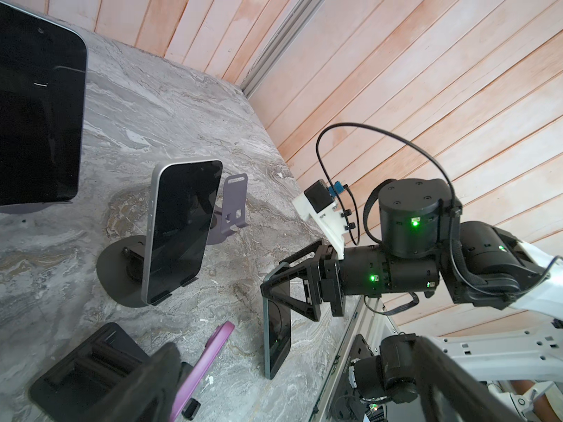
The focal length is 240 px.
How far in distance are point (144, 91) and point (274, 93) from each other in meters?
0.394

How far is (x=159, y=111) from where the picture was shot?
44.9 centimetres

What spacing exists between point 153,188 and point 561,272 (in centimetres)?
41.3

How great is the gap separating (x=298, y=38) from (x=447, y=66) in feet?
1.289

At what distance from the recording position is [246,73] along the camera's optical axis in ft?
2.392

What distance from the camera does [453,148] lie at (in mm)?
556

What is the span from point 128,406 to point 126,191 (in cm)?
31.8

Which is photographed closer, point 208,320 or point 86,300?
point 86,300

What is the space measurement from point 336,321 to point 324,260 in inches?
12.08

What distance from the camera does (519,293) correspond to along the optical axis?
0.712 feet

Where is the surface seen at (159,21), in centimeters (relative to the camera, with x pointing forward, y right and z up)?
(48.7, -23.6, 34.7)

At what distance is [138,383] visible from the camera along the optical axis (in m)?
0.074

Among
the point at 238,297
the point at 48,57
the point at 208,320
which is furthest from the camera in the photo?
the point at 238,297

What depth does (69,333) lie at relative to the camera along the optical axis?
0.741 feet

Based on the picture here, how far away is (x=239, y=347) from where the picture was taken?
1.077ft

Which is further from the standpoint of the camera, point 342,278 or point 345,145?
point 345,145

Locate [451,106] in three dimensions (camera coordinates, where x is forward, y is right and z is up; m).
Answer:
(0.542, 0.406, 0.232)

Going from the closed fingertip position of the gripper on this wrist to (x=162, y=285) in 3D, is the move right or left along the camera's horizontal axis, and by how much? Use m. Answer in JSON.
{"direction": "left", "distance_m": 0.125}

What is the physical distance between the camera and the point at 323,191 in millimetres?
284

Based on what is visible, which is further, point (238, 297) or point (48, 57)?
point (238, 297)

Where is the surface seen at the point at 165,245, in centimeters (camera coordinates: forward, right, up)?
(22.2, -10.4, -3.0)

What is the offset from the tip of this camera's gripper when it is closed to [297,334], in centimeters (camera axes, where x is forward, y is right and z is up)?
(32.0, 2.4, -15.2)

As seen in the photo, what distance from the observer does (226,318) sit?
337mm

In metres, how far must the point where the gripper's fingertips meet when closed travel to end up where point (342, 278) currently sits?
0.195

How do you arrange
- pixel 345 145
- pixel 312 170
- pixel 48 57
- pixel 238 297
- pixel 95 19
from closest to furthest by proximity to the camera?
pixel 48 57 → pixel 238 297 → pixel 95 19 → pixel 345 145 → pixel 312 170

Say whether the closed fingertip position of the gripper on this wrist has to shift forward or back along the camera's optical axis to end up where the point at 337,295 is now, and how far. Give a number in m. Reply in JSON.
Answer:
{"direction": "forward", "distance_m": 0.168}

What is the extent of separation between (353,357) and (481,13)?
730 mm
